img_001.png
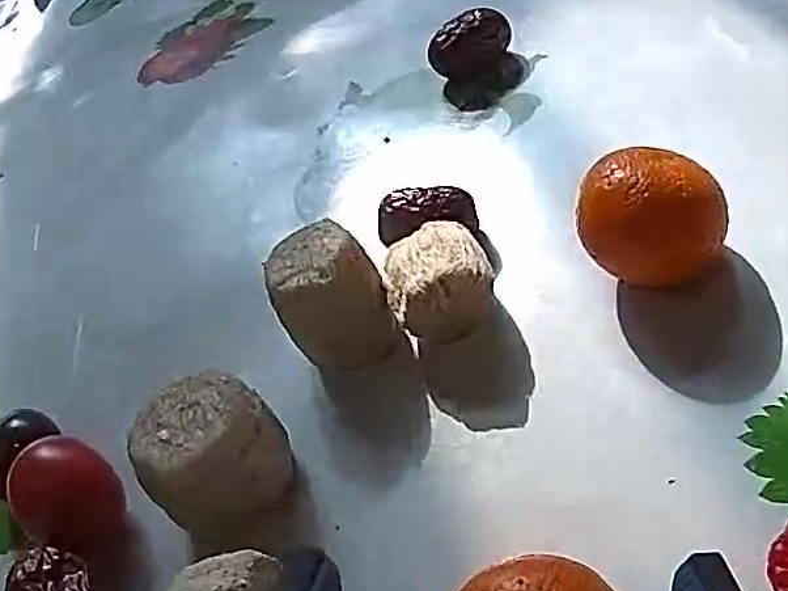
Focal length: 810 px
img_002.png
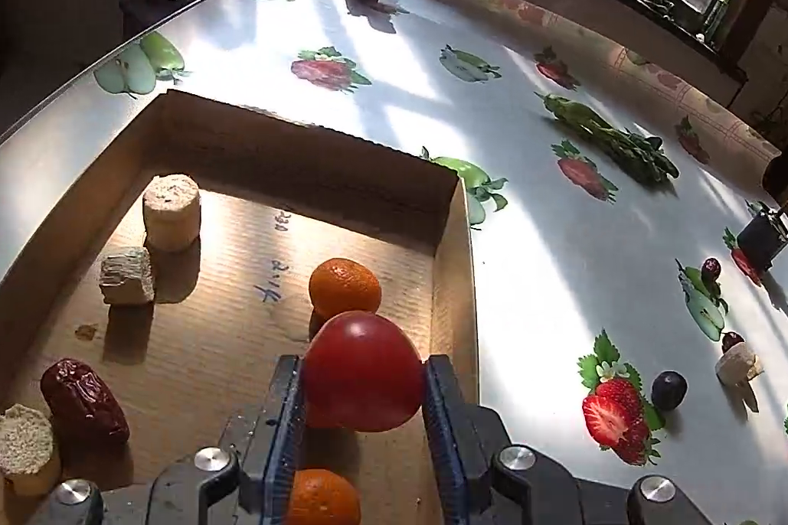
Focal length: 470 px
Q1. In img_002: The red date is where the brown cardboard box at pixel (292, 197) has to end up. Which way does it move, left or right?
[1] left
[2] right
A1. 1

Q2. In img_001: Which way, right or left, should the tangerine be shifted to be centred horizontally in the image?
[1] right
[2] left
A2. 2

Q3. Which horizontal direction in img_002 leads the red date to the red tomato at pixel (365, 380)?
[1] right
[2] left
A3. 1

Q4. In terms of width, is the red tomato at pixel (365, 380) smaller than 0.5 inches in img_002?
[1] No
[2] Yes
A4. 1

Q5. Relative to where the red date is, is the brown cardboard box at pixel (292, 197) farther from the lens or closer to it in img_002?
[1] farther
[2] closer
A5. 1

